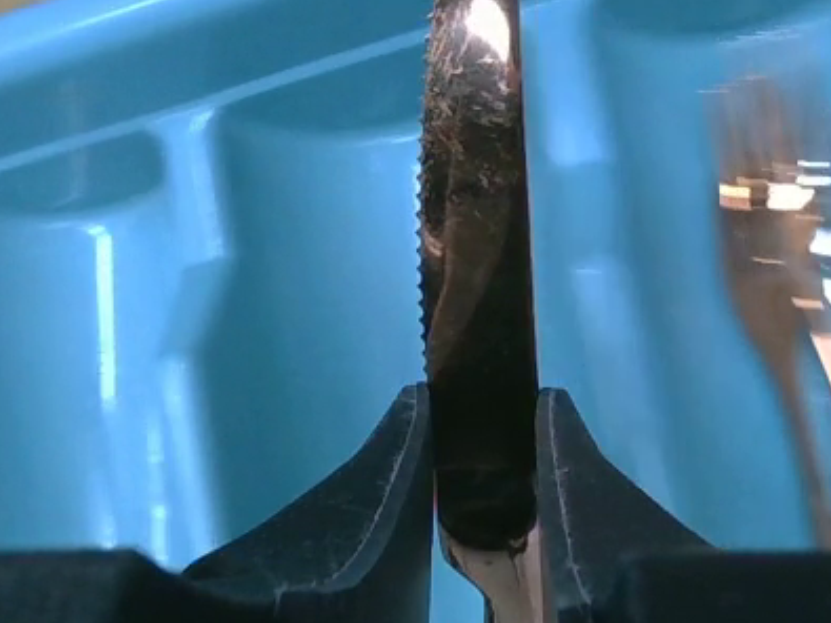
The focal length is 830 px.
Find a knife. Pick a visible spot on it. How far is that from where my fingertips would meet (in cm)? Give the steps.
Where the fingertips would meet: at (489, 408), depth ≈ 14.9 cm
Knife: at (472, 146), depth ≈ 12.8 cm
Ahead = object depth - fingertip depth = 12.8 - 14.9 = -2.1 cm
Right of the fingertips ≈ -0.2 cm
Down from the fingertips ≈ -4.3 cm
Straight-line distance = sqrt(ahead^2 + right^2 + down^2) = sqrt((-2.1)^2 + (-0.2)^2 + (-4.3)^2) = 4.8 cm
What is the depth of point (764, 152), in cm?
25.7
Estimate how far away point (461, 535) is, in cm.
13.3
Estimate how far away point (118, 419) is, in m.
0.293
